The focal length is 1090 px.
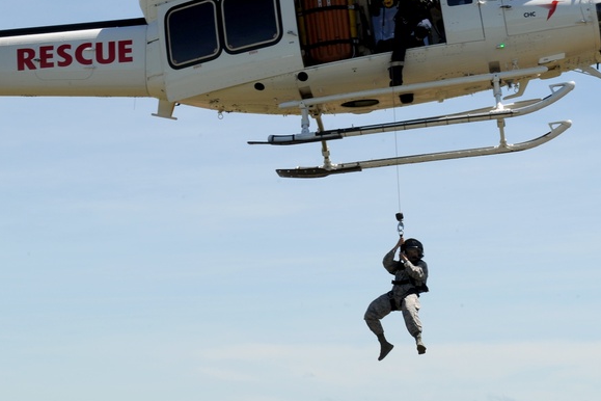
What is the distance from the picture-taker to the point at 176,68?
652 inches

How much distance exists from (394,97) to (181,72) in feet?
10.7

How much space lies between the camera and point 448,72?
15861mm

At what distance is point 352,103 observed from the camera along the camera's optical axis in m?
16.6

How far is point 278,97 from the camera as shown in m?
16.4

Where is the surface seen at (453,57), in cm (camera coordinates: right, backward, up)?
(217, -1567, 204)

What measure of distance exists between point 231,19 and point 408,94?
9.34 feet

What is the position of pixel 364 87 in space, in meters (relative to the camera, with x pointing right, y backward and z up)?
(0.94, -16.04, 1.66)

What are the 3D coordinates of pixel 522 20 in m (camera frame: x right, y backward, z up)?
(3.12, -15.53, 2.55)

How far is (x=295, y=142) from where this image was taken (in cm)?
1555

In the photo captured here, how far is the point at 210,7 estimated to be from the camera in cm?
1628

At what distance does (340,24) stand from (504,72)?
2.46 meters

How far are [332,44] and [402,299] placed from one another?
3793 mm

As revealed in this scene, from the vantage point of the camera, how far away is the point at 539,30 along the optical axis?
15.5 meters

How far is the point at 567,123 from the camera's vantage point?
605 inches

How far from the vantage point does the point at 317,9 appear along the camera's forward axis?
15.9 metres

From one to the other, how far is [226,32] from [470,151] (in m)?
3.98

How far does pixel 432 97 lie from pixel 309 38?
82.9 inches
